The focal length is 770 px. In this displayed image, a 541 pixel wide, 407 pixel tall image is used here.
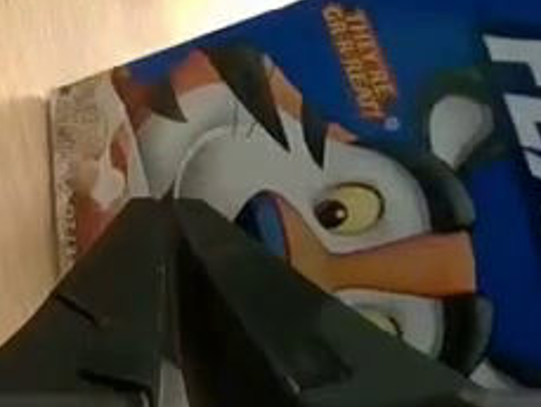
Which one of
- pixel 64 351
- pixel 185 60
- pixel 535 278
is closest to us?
pixel 64 351

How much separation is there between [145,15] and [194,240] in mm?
83

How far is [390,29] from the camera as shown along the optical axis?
96 mm

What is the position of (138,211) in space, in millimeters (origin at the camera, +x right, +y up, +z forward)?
(-17, -1, 99)

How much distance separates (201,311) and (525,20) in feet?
0.152

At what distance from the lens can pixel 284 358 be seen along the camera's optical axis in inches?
2.64

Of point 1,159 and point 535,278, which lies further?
point 1,159

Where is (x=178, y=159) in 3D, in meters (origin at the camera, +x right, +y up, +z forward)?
(-0.014, 0.007, 0.117)

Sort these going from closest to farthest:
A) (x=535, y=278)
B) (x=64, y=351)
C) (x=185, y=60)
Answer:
(x=64, y=351) → (x=535, y=278) → (x=185, y=60)

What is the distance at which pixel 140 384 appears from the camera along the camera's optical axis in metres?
0.062

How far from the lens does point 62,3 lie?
142 mm

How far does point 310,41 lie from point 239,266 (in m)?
0.034

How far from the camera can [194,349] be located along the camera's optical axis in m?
0.092

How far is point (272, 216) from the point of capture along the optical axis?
0.353 ft

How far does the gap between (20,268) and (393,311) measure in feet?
0.207

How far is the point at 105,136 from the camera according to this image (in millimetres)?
126

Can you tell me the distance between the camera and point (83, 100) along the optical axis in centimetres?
13.0

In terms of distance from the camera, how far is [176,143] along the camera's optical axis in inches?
4.60

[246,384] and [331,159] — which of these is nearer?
[246,384]

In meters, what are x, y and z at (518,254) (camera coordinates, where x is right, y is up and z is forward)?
(0.026, -0.005, 0.091)

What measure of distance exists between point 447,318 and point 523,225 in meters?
0.014
